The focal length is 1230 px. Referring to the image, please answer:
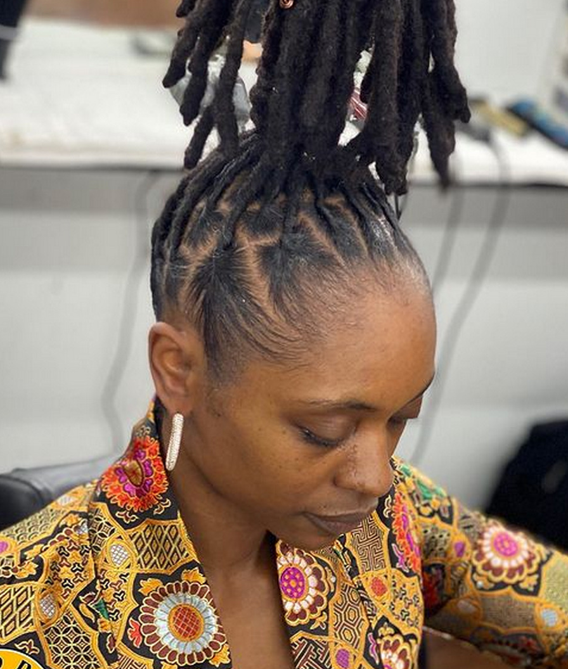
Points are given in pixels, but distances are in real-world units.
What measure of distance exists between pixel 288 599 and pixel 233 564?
6 centimetres

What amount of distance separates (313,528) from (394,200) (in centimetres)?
28

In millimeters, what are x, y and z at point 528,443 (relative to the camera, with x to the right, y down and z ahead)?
(503, 224, 2521)

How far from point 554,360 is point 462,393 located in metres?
0.21

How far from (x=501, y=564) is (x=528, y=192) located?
3.75 feet

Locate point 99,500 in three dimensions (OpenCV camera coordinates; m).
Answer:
(-0.15, 0.14, 1.03)

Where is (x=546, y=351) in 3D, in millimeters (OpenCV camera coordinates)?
(543, 35, 2528)

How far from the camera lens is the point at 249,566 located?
3.64ft

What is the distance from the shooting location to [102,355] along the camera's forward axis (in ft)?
7.18

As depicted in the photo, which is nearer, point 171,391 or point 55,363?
point 171,391

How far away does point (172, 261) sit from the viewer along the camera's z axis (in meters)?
0.96

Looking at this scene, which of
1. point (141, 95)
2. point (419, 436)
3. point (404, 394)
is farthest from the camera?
point (419, 436)

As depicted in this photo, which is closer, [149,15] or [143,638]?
[143,638]

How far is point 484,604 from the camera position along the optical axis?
4.17 ft

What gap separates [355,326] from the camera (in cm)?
90

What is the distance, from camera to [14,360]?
2143 millimetres

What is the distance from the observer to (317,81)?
883 millimetres

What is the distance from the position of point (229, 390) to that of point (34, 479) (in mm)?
465

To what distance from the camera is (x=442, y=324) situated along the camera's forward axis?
239 cm

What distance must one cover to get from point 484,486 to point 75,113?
4.11 ft

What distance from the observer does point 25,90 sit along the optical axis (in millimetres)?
1971

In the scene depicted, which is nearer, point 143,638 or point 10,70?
point 143,638

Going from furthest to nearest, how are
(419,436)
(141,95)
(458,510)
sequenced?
(419,436), (141,95), (458,510)
